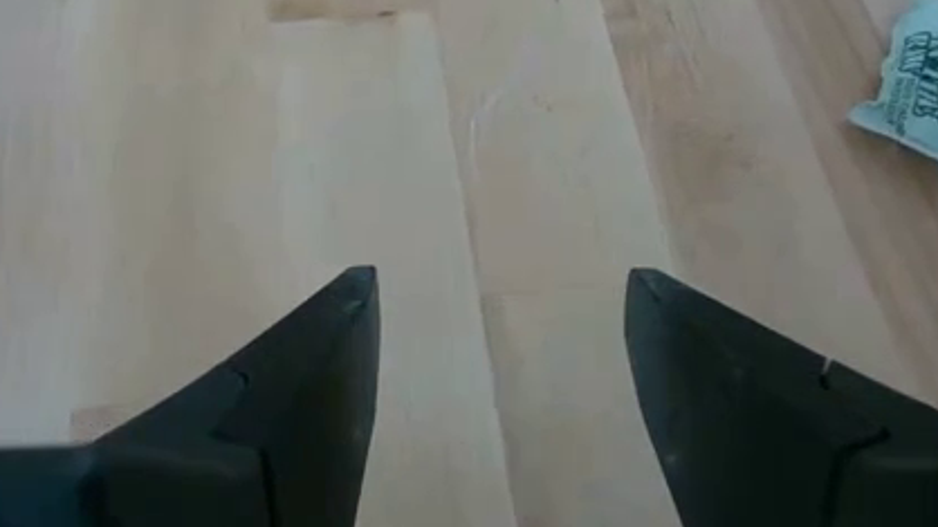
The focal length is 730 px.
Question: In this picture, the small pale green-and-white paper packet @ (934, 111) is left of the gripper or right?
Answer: Right.

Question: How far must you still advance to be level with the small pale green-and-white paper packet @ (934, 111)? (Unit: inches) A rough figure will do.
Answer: 3in.

